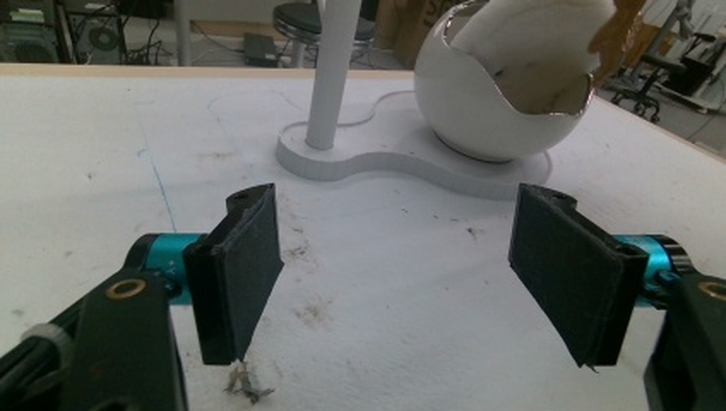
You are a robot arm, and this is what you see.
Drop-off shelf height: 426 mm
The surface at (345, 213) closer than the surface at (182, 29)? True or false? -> True.
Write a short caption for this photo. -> A robot gripper with two black fingers is open above a white tabletop, facing a white bowl with a jagged rim on a wavy-edged base.
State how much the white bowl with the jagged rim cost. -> I can't tell what the bowl cost, since the photo doesn't show its price.
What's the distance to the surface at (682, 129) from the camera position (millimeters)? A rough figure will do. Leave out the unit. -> 3068
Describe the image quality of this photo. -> The photo is evenly lit but somewhat soft and grainy, with little fine detail in the background.
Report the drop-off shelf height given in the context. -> The drop-off shelf height is given as 426 mm.
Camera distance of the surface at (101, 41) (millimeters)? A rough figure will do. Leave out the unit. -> 1320
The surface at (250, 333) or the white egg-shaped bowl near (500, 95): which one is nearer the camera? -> surface at (250, 333)
